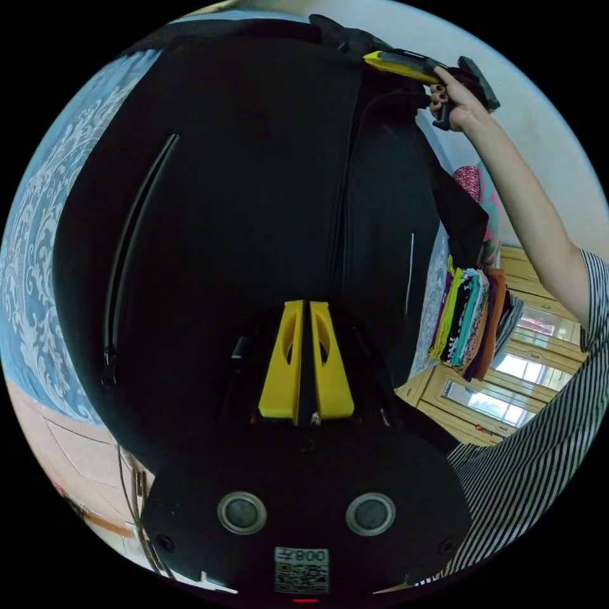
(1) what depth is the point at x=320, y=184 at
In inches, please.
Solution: 6.6 in
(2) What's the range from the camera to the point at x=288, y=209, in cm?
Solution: 15.5 cm
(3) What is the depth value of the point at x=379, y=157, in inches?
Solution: 8.0 in
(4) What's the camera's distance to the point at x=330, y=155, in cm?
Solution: 16.7 cm
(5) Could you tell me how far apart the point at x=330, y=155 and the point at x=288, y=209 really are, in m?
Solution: 0.102 m
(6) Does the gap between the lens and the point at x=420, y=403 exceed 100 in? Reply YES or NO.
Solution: NO
